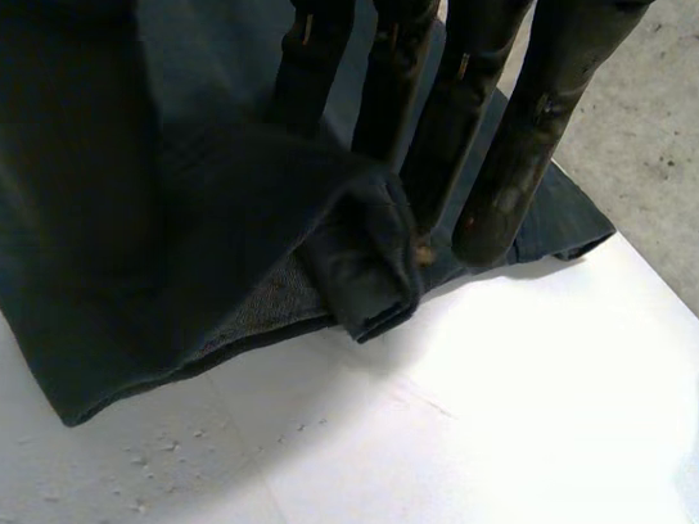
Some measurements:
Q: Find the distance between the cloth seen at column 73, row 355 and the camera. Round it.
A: 3 in.
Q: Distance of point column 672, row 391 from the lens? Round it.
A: 12 in.
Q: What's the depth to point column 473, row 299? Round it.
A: 9 in.
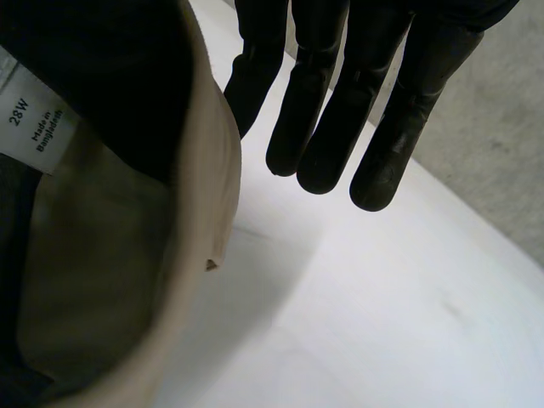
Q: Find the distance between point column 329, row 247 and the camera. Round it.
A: 10 in.
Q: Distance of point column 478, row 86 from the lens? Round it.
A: 22 in.
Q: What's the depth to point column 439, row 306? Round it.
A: 12 in.
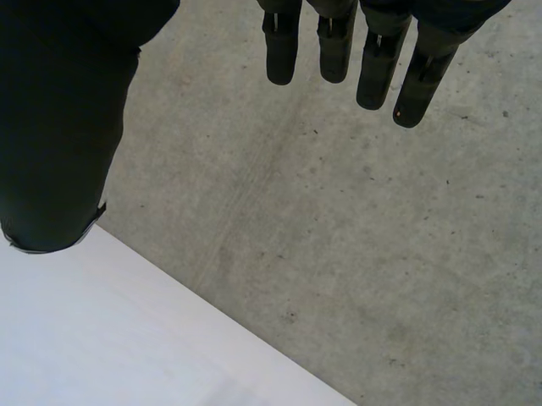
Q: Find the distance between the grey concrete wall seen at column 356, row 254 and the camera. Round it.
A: 25 in.
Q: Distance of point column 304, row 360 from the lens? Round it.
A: 26 in.
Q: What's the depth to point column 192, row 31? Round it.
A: 30 in.
